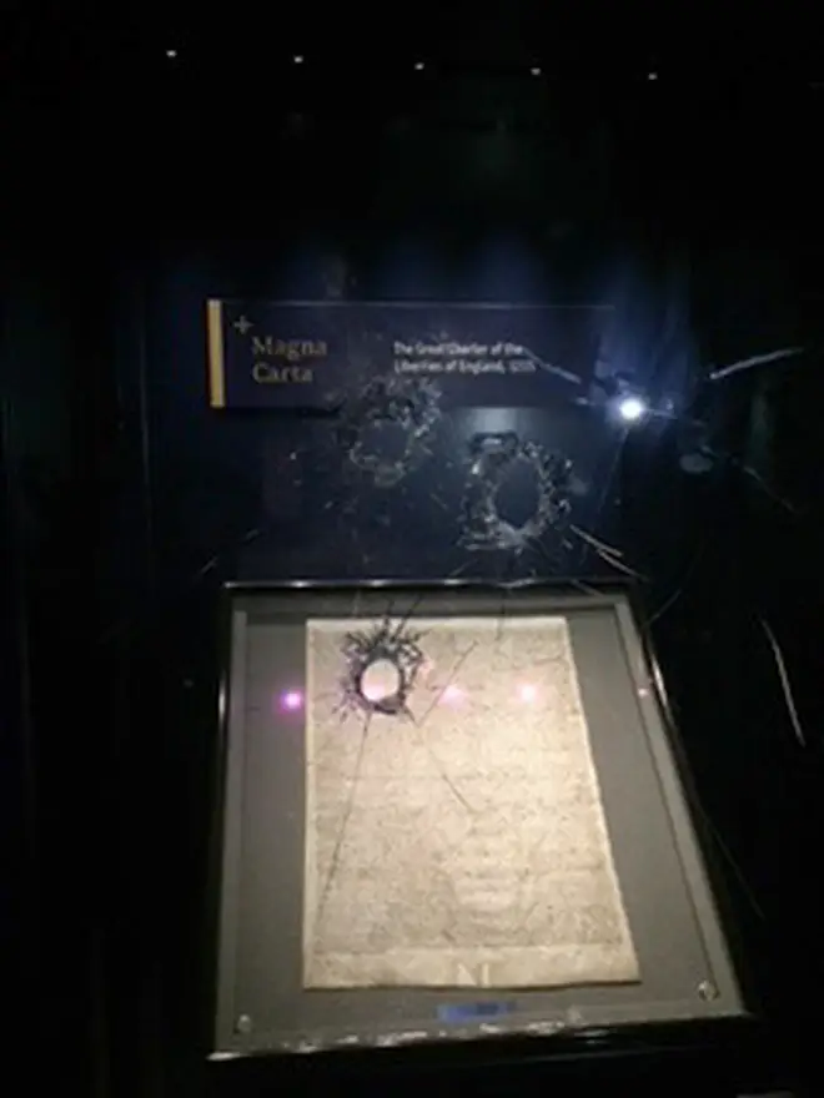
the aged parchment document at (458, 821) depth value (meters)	2.00
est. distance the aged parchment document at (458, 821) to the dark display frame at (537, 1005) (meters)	0.22
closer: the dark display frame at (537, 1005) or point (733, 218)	dark display frame at (537, 1005)
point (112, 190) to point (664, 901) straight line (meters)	1.05
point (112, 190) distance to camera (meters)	2.15
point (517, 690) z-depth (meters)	2.10
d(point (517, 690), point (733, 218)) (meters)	0.66
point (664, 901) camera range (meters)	1.99
